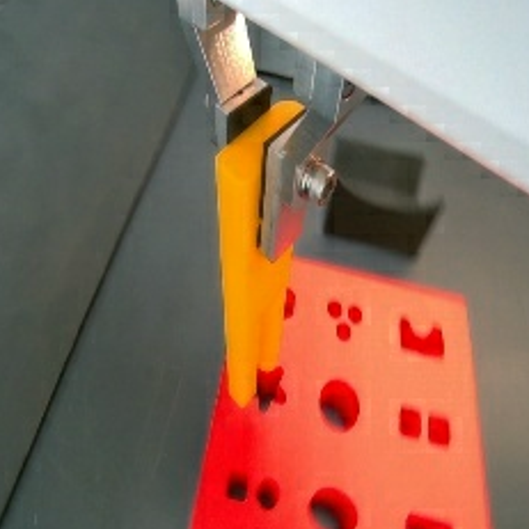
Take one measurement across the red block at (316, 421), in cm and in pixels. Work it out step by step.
Actual size ≈ 23.0 cm
Endpoints: (214, 421), (477, 421)
Apparent size = 477 - 214 = 263 px
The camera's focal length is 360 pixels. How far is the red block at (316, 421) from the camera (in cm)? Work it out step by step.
Distance = focal length · actual size / apparent size = 360 · 23.0 / 263 = 31.5 cm
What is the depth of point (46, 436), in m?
0.35
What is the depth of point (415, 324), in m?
0.35
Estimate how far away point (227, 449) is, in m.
0.30
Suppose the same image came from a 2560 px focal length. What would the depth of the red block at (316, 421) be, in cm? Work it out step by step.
Distance = focal length · actual size / apparent size = 2560 · 23.0 / 263 = 223.9 cm
